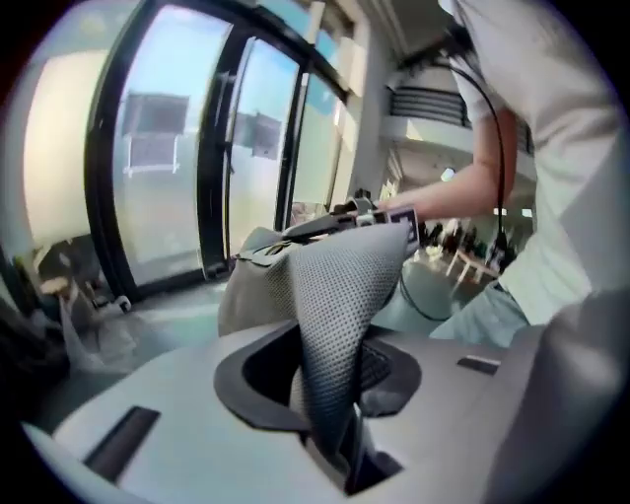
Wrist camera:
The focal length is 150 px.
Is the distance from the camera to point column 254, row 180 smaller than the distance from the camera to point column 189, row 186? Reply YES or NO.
NO
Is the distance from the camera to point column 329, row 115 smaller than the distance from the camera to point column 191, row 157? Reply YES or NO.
NO
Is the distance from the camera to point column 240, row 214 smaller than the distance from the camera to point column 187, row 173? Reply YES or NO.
NO
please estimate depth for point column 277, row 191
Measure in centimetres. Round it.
129
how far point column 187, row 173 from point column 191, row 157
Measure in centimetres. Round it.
10
